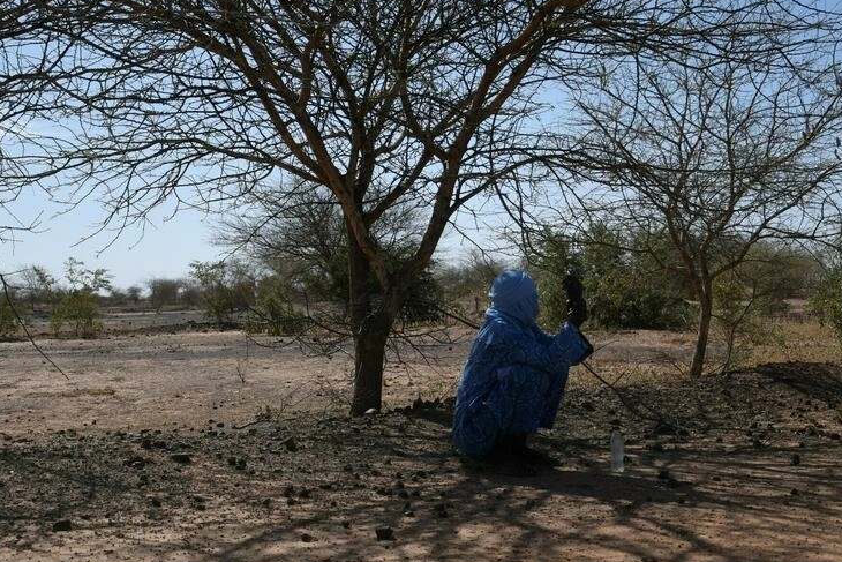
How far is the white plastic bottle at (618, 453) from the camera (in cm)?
559.4
